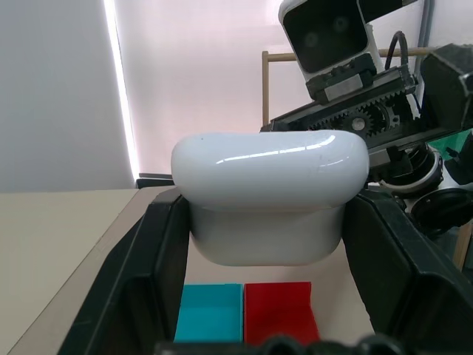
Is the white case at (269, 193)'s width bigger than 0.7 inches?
Yes.
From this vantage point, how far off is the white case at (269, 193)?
Estimated at 76 millimetres.
